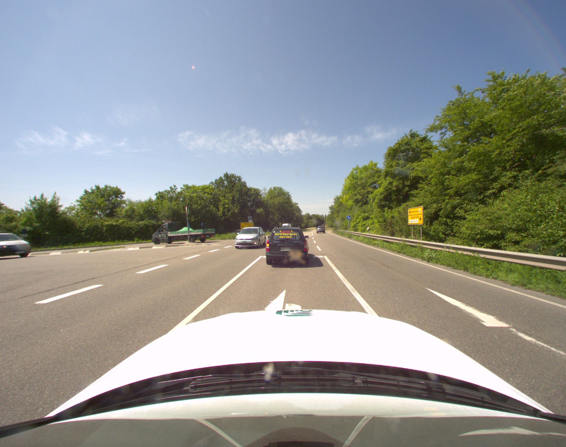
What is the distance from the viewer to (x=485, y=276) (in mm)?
6096

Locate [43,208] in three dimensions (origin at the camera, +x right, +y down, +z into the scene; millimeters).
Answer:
(-32807, -2064, 32288)

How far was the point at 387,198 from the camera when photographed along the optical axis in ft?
77.9

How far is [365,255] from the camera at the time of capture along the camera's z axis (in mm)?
10960

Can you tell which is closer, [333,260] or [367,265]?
[367,265]

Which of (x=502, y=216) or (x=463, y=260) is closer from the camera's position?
(x=463, y=260)

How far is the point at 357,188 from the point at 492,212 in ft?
98.4

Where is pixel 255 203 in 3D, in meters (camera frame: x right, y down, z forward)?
(-8.04, -5.75, 66.25)

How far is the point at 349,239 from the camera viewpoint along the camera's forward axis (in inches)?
951

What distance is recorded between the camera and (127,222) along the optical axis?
121 feet

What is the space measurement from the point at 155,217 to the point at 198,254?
29805mm

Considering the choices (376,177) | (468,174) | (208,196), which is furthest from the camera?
(208,196)

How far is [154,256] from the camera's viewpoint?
39.2 ft

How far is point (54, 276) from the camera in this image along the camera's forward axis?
7.59m

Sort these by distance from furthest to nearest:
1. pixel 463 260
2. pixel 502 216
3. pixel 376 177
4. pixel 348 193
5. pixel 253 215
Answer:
pixel 253 215
pixel 348 193
pixel 376 177
pixel 502 216
pixel 463 260

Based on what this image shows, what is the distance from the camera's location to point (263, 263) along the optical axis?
915 centimetres

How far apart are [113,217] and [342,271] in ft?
153

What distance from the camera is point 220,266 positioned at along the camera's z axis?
27.9 feet

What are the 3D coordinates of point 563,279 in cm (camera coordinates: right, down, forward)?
(598, 117, 456)

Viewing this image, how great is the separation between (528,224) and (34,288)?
14.6 meters

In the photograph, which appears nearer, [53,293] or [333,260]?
[53,293]

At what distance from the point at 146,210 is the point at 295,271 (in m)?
38.0

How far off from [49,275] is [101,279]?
2740 mm
